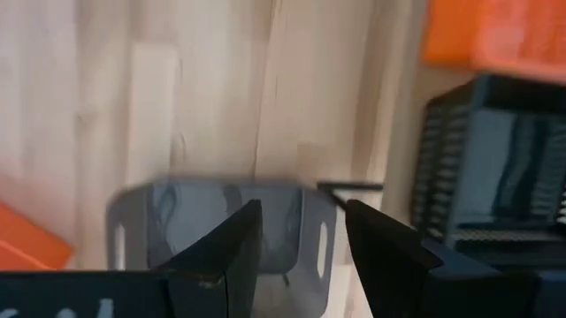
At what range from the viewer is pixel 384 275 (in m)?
0.077

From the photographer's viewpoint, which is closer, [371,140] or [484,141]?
[484,141]

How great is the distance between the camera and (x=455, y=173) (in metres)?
0.151

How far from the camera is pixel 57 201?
0.301 m

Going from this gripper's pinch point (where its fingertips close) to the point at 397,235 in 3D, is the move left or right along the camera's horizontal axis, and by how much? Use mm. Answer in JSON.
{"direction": "right", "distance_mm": 20}

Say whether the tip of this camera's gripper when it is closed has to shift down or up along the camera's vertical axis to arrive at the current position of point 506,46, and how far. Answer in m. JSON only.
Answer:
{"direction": "up", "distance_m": 0.077}

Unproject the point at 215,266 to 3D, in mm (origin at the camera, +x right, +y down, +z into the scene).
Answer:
(-13, 22, 59)

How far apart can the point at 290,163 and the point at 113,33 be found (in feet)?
0.746

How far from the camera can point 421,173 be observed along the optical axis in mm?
185

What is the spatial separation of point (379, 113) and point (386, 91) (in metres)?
0.028

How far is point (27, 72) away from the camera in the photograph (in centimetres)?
27.3

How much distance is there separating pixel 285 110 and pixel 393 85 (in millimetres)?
138

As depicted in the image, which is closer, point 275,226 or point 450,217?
point 450,217

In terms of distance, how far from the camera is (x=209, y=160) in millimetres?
321

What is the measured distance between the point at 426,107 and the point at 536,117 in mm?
87

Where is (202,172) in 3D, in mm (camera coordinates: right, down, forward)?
(-87, 14, 323)

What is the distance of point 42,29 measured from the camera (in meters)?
0.269

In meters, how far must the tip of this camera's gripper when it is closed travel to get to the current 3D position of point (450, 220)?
0.092

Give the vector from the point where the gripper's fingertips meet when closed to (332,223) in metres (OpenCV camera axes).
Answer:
(0.040, 0.043, 0.169)

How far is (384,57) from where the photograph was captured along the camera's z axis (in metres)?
0.337

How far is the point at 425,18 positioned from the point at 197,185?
263 millimetres

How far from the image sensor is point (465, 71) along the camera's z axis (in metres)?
0.166

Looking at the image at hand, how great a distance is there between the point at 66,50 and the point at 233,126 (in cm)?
17.5

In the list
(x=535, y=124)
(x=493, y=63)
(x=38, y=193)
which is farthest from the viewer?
(x=38, y=193)

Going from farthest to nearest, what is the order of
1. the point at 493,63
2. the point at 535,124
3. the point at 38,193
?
the point at 38,193, the point at 535,124, the point at 493,63

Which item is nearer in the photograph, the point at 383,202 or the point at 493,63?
the point at 493,63

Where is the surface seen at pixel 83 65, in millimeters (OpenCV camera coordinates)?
(-195, -94, 281)
